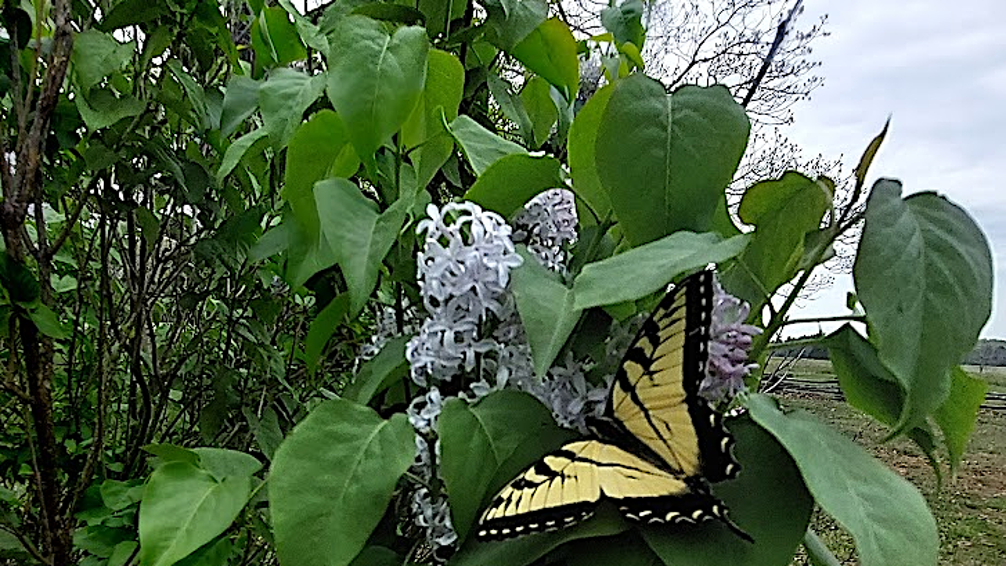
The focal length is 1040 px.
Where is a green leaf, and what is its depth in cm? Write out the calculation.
Location: (920, 291)
Endpoints: (918, 194), (929, 413)
Size in the image = sqrt((929 - 918)**2 + (413 - 194)**2) = 219 px
True size ~ 6.0 cm
Depth = focal length * true size / size in the image = 1040 * 6.0 / 219 = 28.5 cm
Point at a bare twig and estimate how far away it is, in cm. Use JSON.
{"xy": [781, 35], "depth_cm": 38.6}
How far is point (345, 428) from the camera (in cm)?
31.8
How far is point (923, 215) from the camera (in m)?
0.295
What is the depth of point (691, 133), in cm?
29.6
